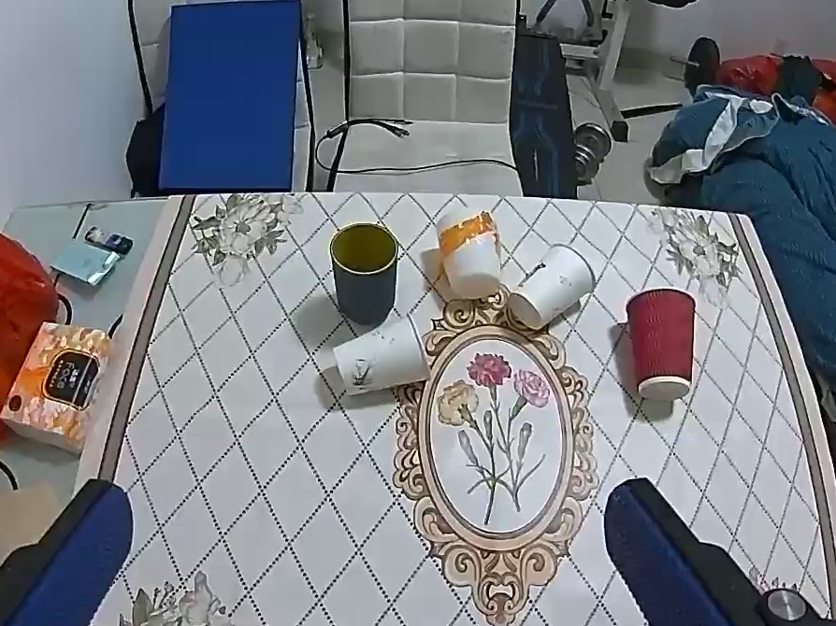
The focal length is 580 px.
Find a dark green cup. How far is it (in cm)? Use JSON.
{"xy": [365, 273], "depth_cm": 58.2}
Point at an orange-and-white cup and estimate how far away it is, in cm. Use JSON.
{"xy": [469, 253], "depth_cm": 64.7}
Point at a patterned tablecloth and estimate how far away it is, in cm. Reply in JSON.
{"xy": [271, 522], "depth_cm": 53.9}
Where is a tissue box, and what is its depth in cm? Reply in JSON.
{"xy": [56, 386], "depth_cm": 57.1}
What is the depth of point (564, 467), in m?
0.56
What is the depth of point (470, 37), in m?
1.20
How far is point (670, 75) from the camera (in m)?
2.30
